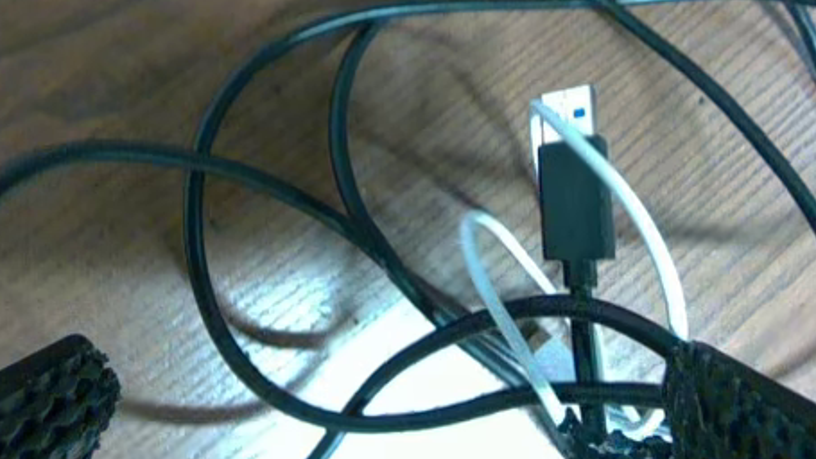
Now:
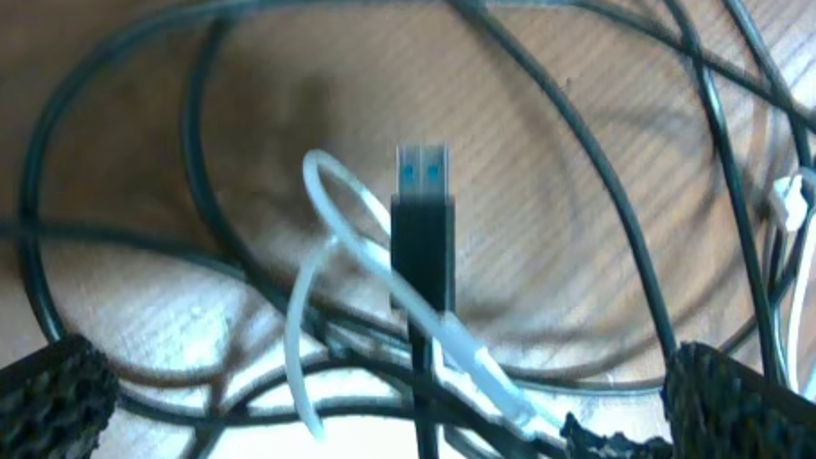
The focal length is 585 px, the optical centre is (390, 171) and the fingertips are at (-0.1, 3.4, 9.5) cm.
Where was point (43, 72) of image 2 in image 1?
[203, 73]
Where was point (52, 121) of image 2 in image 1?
[227, 103]
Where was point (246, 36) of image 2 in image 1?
[391, 40]
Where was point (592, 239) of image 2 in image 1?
[716, 265]
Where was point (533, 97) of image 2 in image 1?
[676, 102]
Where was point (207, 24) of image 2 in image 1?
[355, 29]
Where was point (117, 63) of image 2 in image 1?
[270, 66]
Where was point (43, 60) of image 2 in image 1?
[203, 63]
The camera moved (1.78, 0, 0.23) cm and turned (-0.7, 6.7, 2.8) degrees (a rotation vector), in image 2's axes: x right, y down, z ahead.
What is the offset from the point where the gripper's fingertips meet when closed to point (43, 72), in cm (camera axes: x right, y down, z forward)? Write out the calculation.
In image 1: (203, 73)
Lens distortion: small
Corrected for the turn = (203, 73) rotated by (0.7, -6.7, -2.8) degrees = (119, 72)
Parallax in x = 119 − 43 = 76 px
Pixels from centre = 119 − 390 = -271 px
Depth = (focal length × move right − pixels from centre × move ahead) ÷ parallax = (585 × 1.78 − (-271) × 0.23) ÷ 76 = (1041.3 − (-62.33)) ÷ 76 = 1103.63 ÷ 76 = 14.5 cm
Right of the camera = (x − centre x) × depth ÷ focal length = (43 − 390) × 14.5 ÷ 585 = -8.6 cm
Down from the camera = (y − centre y) × depth ÷ focal length = (72 − 171) × 14.5 ÷ 585 = -2.5 cm
From the fingertips = (right, down, depth) − fingertips = (-8.6, -2.5, 14.5) − (-0.1, 3.4, 9.5) = (-8.5, -5.9, 5.0) cm
Between the fingers? no
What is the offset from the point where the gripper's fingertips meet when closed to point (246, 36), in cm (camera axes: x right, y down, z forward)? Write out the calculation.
In image 1: (391, 40)
Lens distortion: small
Corrected for the turn = (391, 40) rotated by (0.7, -6.7, -2.8) degrees = (316, 33)
Parallax in x = 316 − 246 = 70 px
Pixels from centre = 316 − 390 = -74 px
Depth = (focal length × move right − pixels from centre × move ahead) ÷ parallax = (585 × 1.78 − (-74) × 0.23) ÷ 70 = (1041.3 − (-17.02)) ÷ 70 = 1058.32 ÷ 70 = 15.1 cm
Right of the camera = (x − centre x) × depth ÷ focal length = (246 − 390) × 15.1 ÷ 585 = -3.7 cm
Down from the camera = (y − centre y) × depth ÷ focal length = (36 − 171) × 15.1 ÷ 585 = -3.5 cm
From the fingertips = (right, down, depth) − fingertips = (-3.7, -3.5, 15.1) − (-0.1, 3.4, 9.5) = (-3.6, -6.9, 5.6) cm
Between the fingers? no
